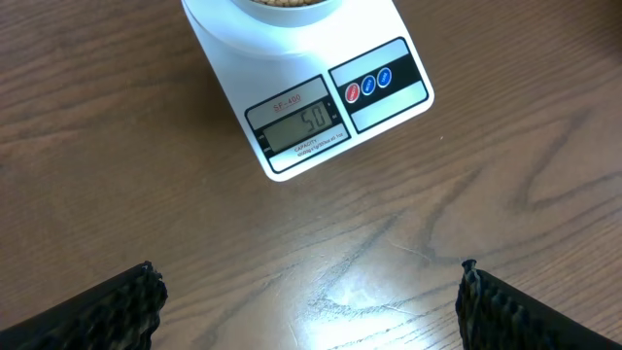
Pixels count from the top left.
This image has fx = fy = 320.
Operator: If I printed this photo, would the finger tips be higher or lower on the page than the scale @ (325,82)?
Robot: lower
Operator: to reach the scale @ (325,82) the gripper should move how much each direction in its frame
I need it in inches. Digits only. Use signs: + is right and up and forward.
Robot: (0.4, 1.1, 7.2)
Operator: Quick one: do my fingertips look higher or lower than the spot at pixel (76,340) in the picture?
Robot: higher
